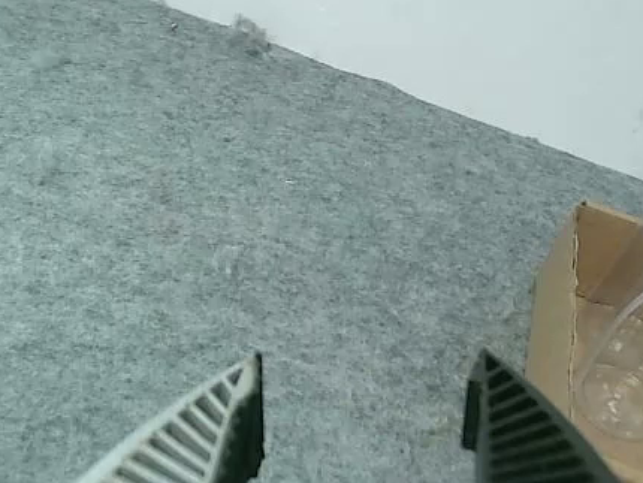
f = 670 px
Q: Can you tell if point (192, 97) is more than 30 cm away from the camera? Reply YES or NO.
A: YES
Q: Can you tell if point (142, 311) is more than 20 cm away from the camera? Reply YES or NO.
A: YES
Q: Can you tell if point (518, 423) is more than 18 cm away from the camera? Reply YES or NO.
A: NO
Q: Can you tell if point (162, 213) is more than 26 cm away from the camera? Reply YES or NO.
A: YES
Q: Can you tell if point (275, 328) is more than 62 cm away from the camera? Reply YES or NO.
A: NO
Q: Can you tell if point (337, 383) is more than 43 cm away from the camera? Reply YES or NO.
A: NO
